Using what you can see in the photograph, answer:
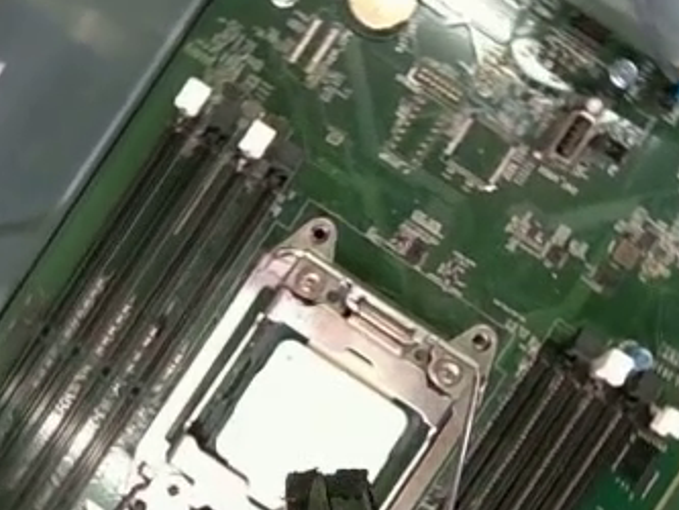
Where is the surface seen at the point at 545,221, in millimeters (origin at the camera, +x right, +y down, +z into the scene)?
(59, -10, 239)

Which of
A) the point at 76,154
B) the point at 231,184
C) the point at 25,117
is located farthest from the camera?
the point at 231,184

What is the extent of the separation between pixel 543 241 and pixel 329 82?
0.253 ft

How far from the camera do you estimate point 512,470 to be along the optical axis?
0.788 ft

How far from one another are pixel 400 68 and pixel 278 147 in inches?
1.77

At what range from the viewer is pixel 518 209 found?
238 millimetres

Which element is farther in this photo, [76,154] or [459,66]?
[459,66]

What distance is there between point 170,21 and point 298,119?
0.152 ft

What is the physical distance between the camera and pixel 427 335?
23.3 centimetres

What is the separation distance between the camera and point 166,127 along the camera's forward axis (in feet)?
0.734

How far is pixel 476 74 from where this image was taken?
0.768 ft

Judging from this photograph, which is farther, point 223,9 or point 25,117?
point 223,9

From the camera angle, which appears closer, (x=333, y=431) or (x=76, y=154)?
(x=76, y=154)

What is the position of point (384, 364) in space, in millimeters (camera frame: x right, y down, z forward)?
(12, 30, 230)

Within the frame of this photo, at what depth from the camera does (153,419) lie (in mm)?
232

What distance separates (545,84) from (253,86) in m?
0.084

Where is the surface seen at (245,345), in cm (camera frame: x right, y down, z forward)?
(-2.6, 2.5, 22.9)

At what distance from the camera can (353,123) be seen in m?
0.232

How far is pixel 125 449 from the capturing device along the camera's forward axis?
9.14 inches

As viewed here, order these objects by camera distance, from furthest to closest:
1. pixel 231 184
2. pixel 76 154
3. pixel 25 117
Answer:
pixel 231 184
pixel 76 154
pixel 25 117

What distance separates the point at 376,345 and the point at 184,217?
0.212 ft

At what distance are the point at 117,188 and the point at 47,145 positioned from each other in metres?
0.052

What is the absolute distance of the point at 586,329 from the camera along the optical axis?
227mm
